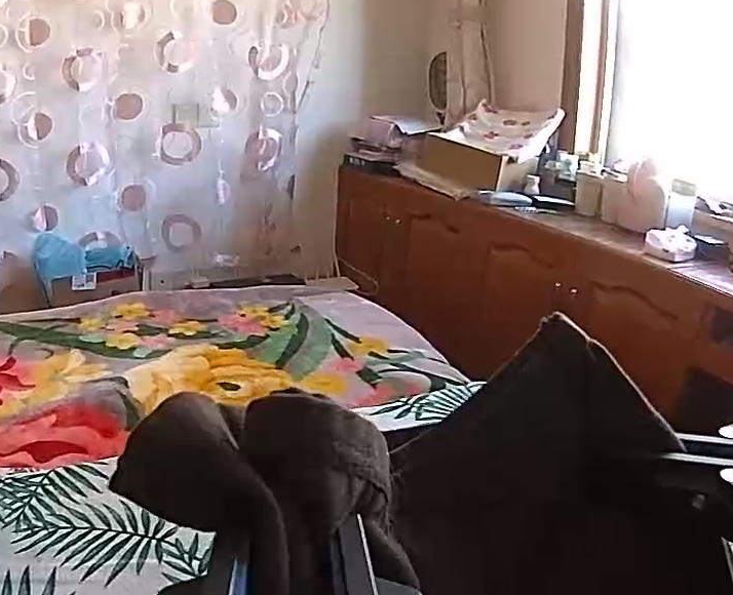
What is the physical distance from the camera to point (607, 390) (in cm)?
18.5

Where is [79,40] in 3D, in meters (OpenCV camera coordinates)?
(-0.851, -0.825, 1.711)

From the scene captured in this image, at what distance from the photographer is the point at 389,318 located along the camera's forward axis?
4.917 feet

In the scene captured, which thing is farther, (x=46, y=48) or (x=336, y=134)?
(x=336, y=134)

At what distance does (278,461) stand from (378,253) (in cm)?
209.2

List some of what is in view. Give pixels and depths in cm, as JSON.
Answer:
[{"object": "bed", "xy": [91, 544], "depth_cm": 33.2}, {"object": "wooden cabinet", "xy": [564, 267], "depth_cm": 161.3}]

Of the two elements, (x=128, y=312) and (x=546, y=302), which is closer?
(x=128, y=312)

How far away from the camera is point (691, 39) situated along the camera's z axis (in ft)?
5.456

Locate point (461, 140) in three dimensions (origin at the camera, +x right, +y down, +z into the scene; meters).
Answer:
(0.315, -0.516, 2.024)

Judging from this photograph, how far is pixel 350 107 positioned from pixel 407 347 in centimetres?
123.8

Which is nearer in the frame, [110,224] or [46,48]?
[46,48]

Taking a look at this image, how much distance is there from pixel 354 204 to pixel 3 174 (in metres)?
1.199

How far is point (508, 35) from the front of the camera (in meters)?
2.073

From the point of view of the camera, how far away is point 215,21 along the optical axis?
1919 mm

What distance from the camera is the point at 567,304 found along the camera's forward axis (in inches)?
63.45

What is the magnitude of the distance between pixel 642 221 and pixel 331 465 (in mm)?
1743

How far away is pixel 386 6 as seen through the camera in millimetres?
2216

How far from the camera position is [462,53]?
2111 mm
